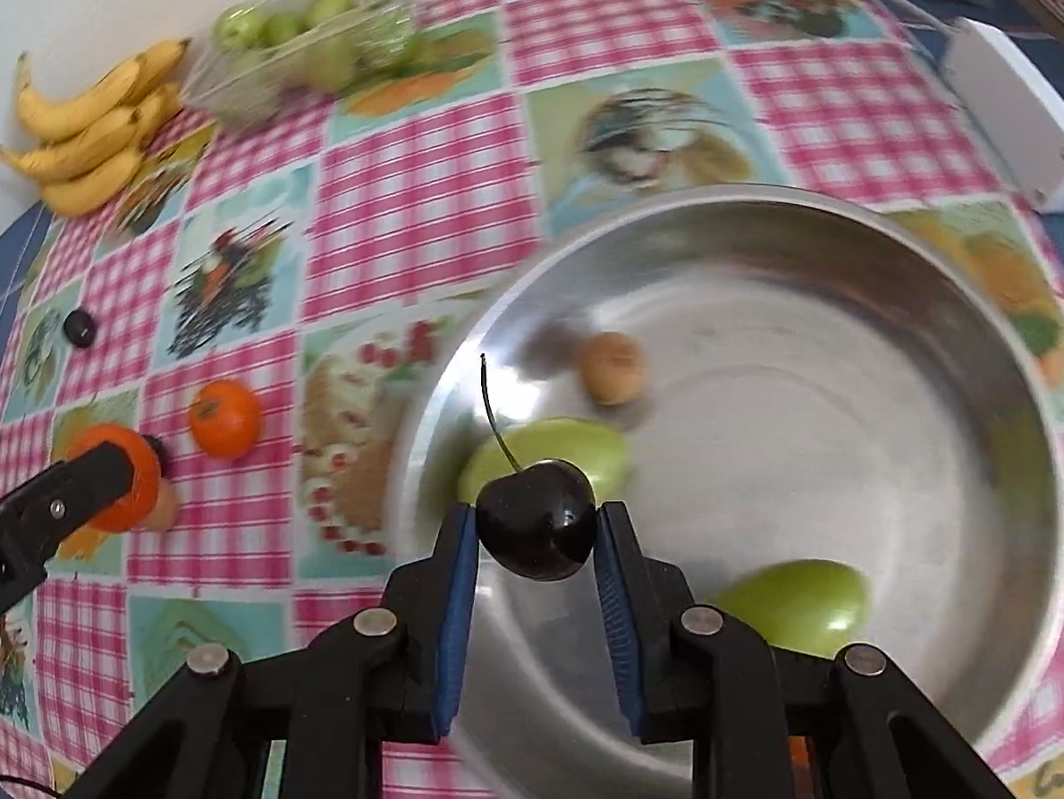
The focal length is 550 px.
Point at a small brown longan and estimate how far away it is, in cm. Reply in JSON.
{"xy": [613, 358], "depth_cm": 18.5}
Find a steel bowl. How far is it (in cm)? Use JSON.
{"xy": [842, 403], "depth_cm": 17.9}
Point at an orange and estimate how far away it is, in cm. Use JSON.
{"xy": [226, 414], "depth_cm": 21.1}
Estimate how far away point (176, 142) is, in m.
0.384
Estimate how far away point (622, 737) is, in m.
0.154
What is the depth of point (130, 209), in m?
0.356
